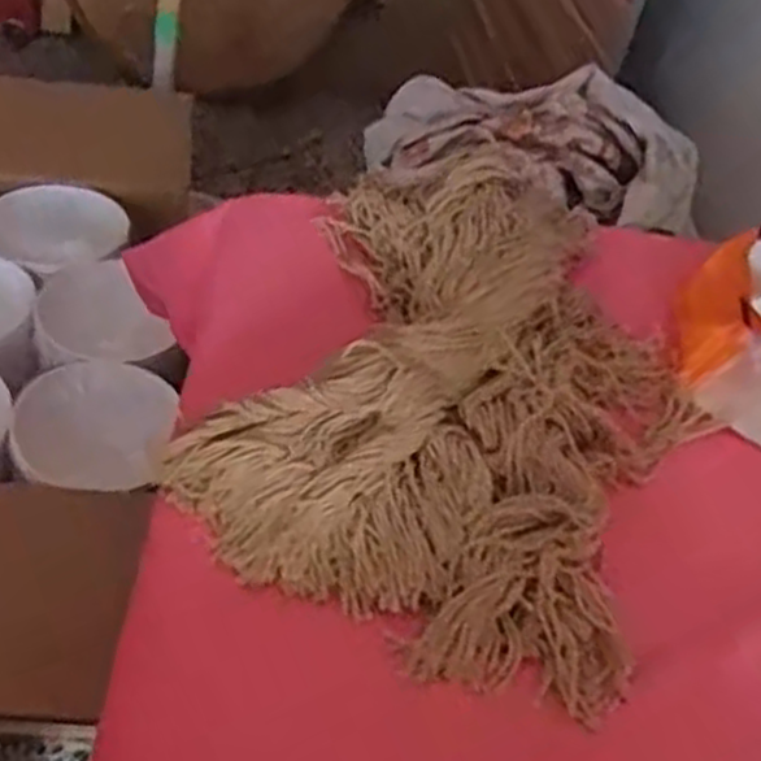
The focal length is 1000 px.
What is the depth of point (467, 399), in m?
0.503
